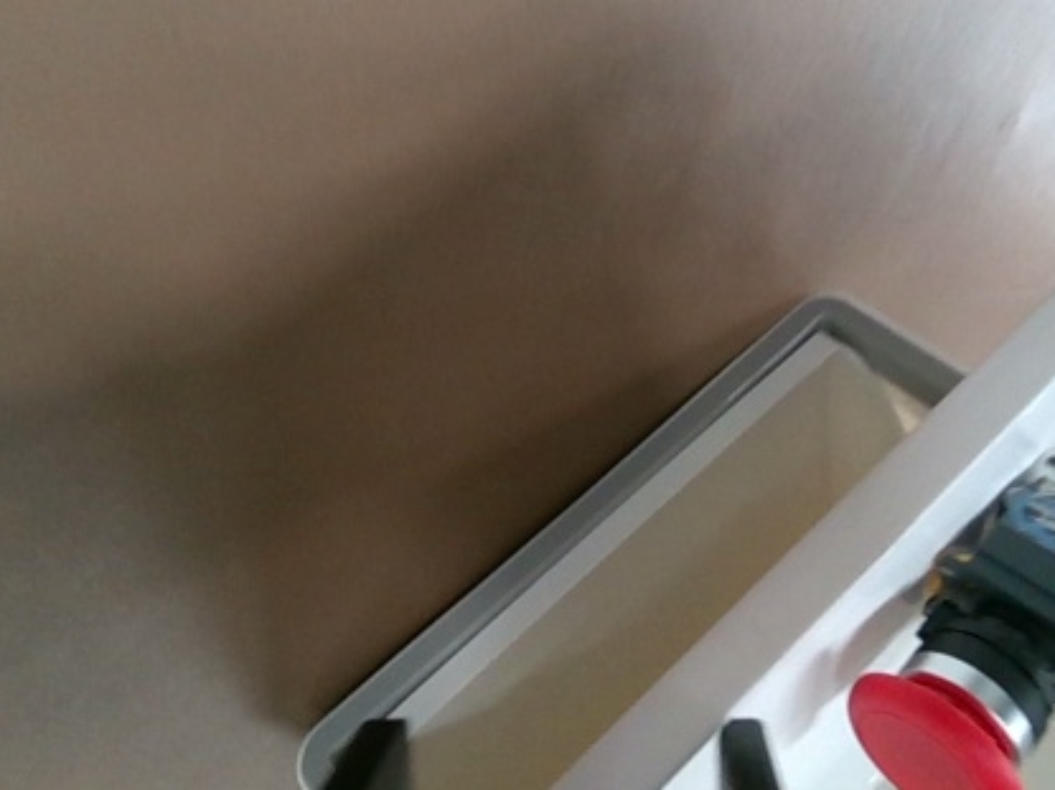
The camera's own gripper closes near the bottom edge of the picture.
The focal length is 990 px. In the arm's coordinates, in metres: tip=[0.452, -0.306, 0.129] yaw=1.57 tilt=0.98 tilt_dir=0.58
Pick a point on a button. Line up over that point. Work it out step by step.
Button: at (1005, 654)
Spot straight below the gripper: (566, 769)
Offset right in the picture ≈ 0.078 m
Offset up in the picture ≈ -0.009 m (measured parallel to the ground, though from here the point appears above the landing spot)
Picture right, in the arm's axes = (cos(yaw), sin(yaw)) = (cos(1.57), sin(1.57)) = (0.001, 1.000)
Picture up, in the arm's axes = (-sin(yaw), cos(yaw)) = (-1.000, 0.001)
Move = offset right * picture right + offset up * picture up = 0.078 * (0.001, 1.000) + (-0.009) * (-1.000, 0.001) = (0.009, 0.078) m
New position = tip + move = (0.452, -0.306) + (0.009, 0.078) = (0.461, -0.228) m
Length of the move = sqrt(0.009^2 + 0.078^2) = 0.079 m
Lined up already (within 0.02 m)? 0.079 >= 0.02, so no
